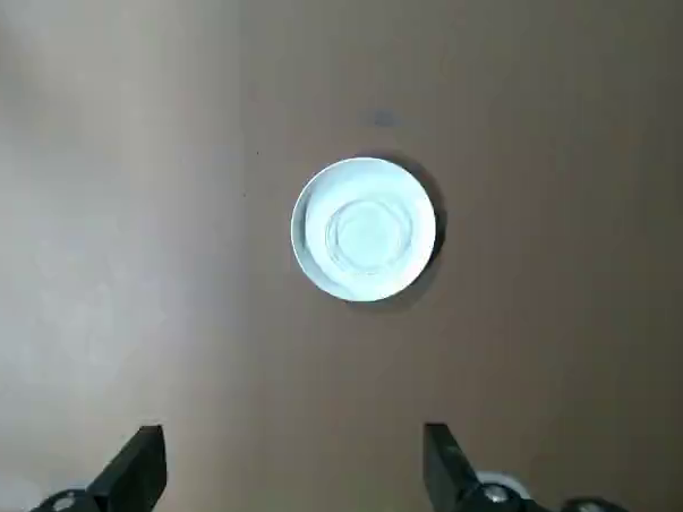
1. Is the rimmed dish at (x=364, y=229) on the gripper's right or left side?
Right
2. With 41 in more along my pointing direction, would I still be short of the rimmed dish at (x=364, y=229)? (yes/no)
No
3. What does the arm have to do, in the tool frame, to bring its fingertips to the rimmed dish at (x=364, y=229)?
Right 2.4 in; up 2.5 in; forward 16.9 in
